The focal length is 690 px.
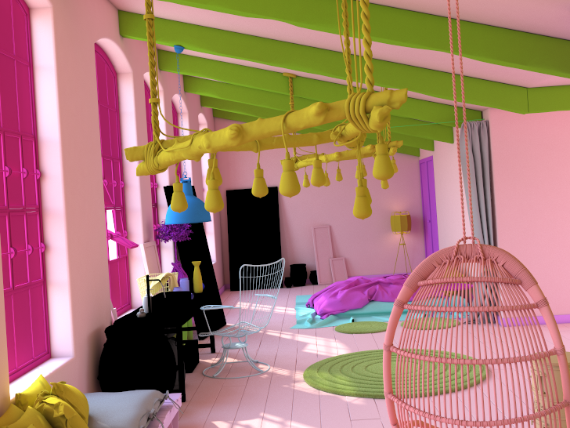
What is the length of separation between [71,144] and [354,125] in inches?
138

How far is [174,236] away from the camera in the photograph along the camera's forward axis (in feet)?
27.6

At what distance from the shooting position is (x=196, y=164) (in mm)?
12568

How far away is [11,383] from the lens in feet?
16.2

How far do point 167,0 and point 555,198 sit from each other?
19.7ft

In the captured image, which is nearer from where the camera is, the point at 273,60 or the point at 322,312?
the point at 273,60

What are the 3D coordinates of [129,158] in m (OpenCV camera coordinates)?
(-0.95, -0.34, 4.21)

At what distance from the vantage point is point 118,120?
27.0 feet

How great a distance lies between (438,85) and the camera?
762cm

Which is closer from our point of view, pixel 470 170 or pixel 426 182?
pixel 470 170

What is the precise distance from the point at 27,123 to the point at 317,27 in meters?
2.48

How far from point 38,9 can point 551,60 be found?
13.8 ft

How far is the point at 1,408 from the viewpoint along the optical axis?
14.3 ft

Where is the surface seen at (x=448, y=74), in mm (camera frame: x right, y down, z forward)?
(1800, -1533, 7618)

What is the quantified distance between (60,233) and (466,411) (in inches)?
145

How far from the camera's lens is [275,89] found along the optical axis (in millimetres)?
9703

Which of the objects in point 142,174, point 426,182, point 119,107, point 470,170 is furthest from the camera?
point 426,182

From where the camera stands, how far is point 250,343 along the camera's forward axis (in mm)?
9314

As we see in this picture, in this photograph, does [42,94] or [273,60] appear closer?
[42,94]

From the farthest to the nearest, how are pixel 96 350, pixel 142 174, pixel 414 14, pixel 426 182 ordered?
pixel 426 182 > pixel 96 350 > pixel 414 14 > pixel 142 174

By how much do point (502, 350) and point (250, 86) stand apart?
734 cm

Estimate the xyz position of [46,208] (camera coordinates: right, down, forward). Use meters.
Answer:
(-1.96, -0.05, 5.71)

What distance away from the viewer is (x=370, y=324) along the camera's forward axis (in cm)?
994
